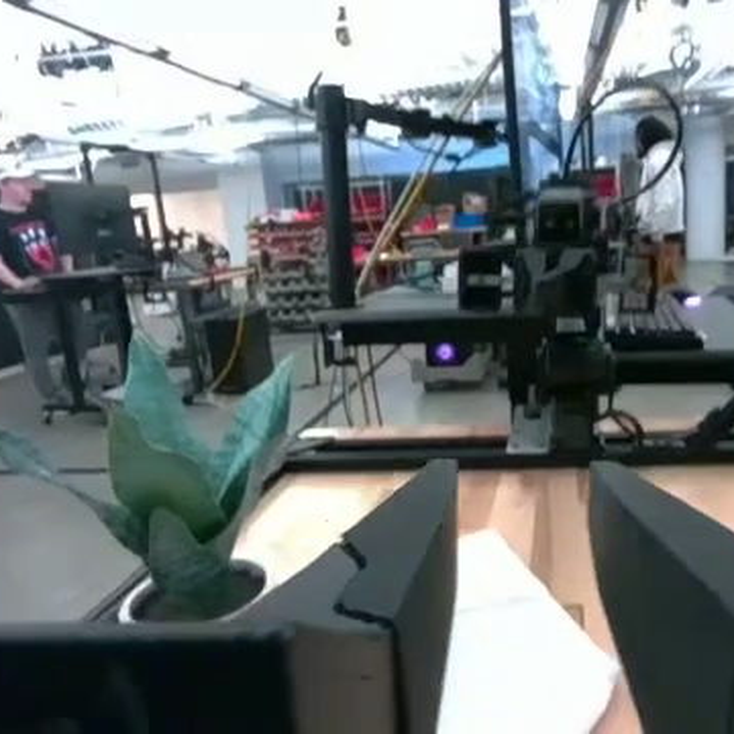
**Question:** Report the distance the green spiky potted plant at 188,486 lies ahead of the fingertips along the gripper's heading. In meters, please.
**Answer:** approximately 0.230 m

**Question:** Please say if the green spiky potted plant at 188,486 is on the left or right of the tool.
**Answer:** left

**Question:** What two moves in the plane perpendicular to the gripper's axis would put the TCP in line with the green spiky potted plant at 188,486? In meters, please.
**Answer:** left: 0.167 m, down: 0.131 m

